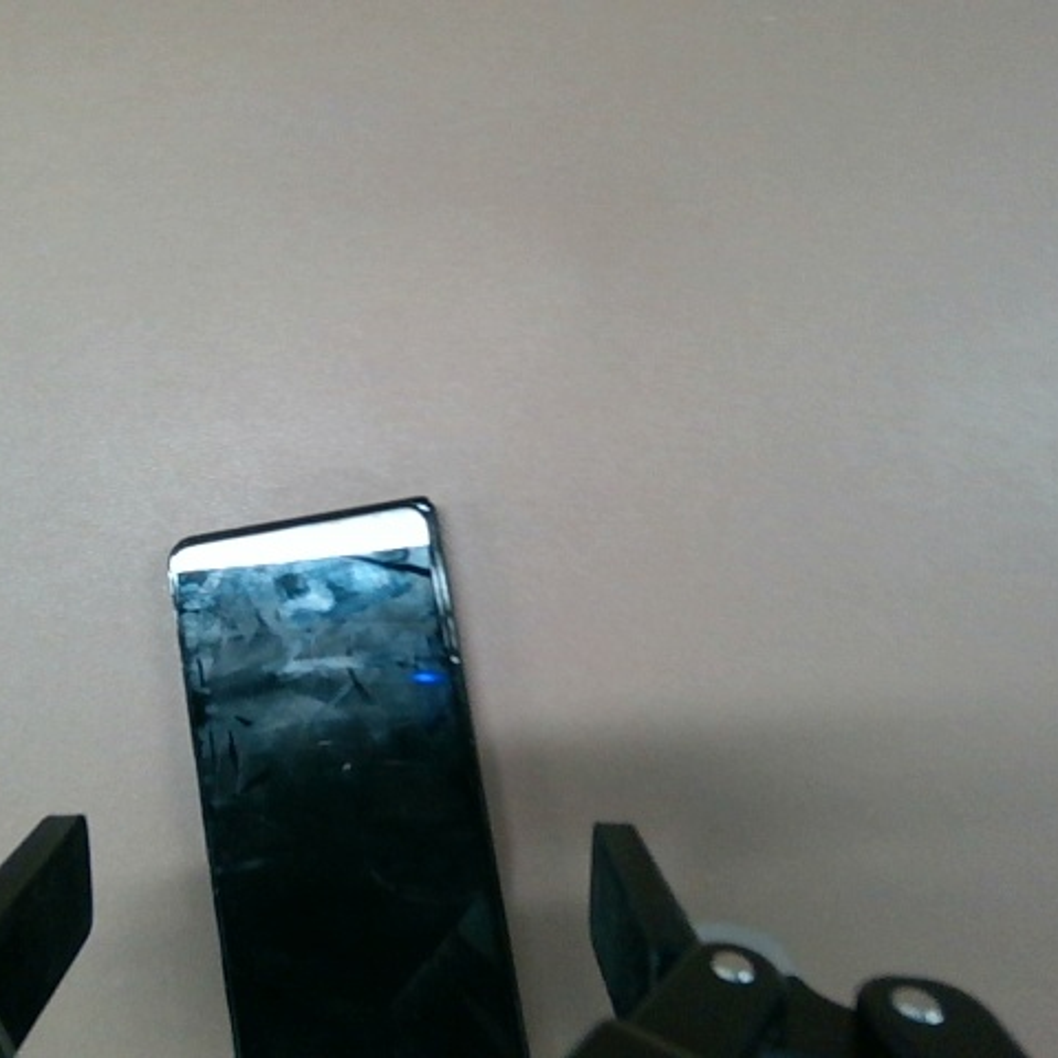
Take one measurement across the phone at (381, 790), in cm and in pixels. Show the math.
Physical size ≈ 6.9 cm
Opposite edges: (204, 818), (478, 776)
Size in the image = √((478 - 204)² + (818 - 776)²) = 277 px
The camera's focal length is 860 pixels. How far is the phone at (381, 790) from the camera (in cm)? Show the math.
Depth = focal length × physical size / size in the image = 860 × 6.9 / 277 = 21.4 cm
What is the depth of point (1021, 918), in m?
0.22
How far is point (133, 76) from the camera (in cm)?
24.9
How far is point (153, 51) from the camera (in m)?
0.25
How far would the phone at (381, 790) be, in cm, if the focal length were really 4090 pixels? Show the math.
Depth = focal length × physical size / size in the image = 4090 × 6.9 / 277 = 101.9 cm
